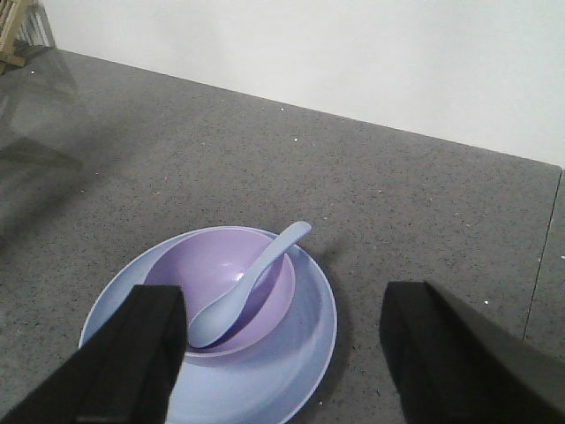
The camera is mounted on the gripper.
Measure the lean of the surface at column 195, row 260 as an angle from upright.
17°
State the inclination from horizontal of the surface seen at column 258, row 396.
9°
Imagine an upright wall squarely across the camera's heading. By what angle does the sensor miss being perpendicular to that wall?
47°
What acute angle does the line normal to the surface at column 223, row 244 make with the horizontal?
12°
